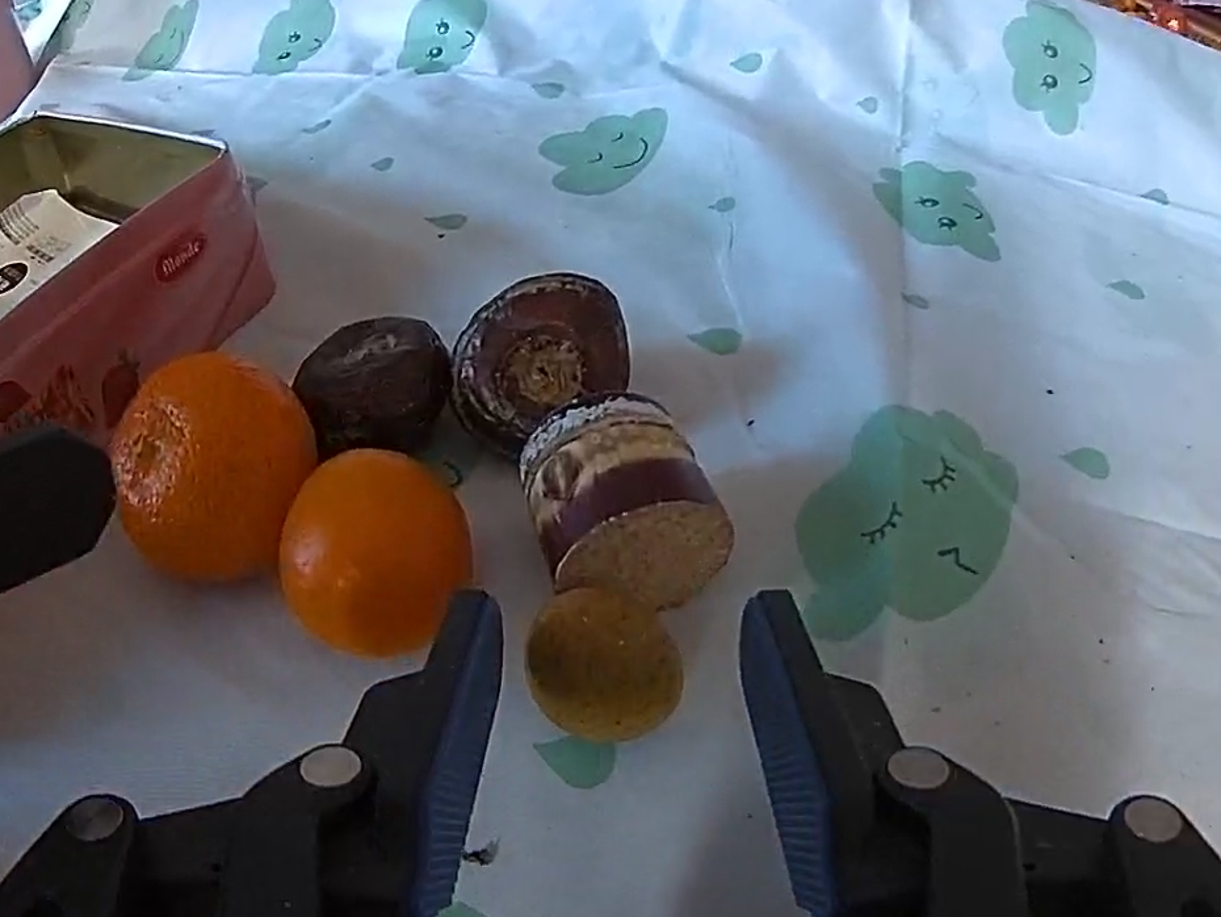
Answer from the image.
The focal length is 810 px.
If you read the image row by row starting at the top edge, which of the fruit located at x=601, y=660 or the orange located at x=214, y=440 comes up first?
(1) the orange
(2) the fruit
1
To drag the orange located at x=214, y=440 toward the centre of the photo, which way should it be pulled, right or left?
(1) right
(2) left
1
